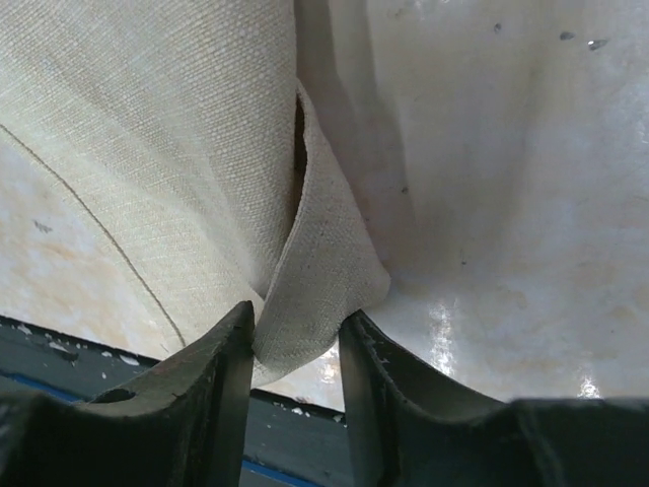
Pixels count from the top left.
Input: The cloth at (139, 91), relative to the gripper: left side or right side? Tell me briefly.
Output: The cloth? left.
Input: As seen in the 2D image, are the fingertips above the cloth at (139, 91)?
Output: No.
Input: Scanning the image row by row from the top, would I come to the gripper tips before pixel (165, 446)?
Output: Yes.
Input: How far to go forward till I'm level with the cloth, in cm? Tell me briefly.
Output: The cloth: 3.2 centimeters.
